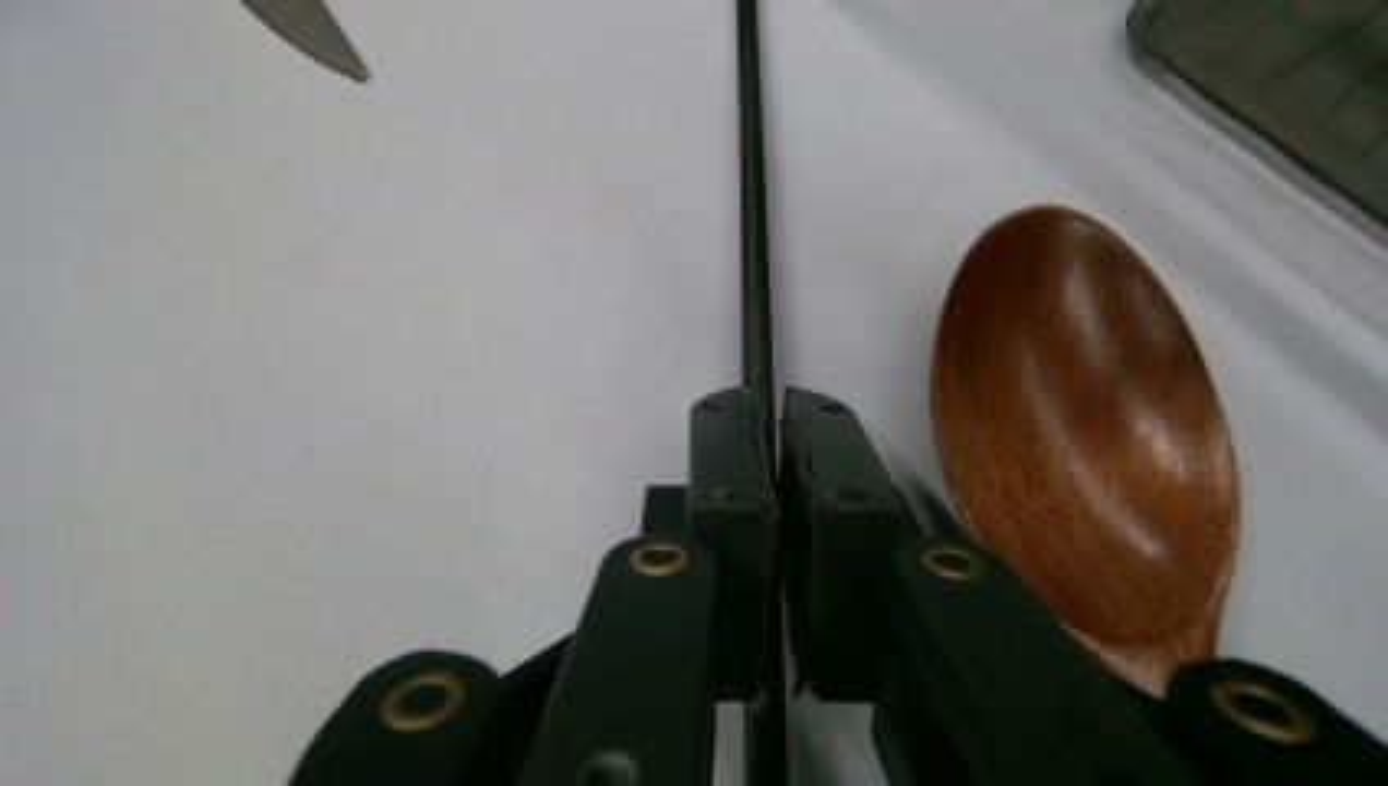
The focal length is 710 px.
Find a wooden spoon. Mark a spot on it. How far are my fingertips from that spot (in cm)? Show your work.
Where the fingertips would meet: at (749, 448), depth ≈ 11.2 cm
Wooden spoon: at (1081, 433), depth ≈ 10.0 cm
Forward = object depth − fingertip depth = 10.0 − 11.2 = -1.2 cm
Right of the fingertips ≈ 4.6 cm
Down from the fingertips ≈ -0.3 cm
Distance = √(forward² + right² + down²) = √((-1.2)² + 4.6² + (-0.3)²) = 4.8 cm
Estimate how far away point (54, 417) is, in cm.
13.5
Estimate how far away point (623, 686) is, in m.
0.05
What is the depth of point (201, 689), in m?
0.11
